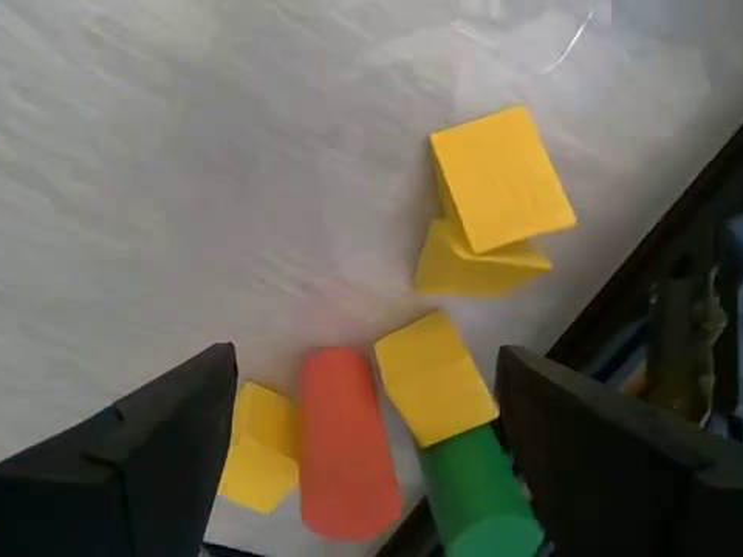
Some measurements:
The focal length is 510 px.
Query: From the camera's viewpoint, should the yellow block @ x=431, y=378 be moved left or right to close the sideways gap to the orange-yellow block @ x=259, y=480? Answer in JSON.
Result: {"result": "left"}
Query: Suppose the picture is reflected across a vertical line. Would the green cylinder @ x=483, y=515 then sit to the left or right of the orange-yellow block @ x=259, y=480? Answer in JSON.
Result: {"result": "left"}
Query: Which way, right or left, should the view swing so the shot moves off the green cylinder @ x=483, y=515 and onto the orange cylinder @ x=349, y=486? Answer in JSON.
Result: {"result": "left"}
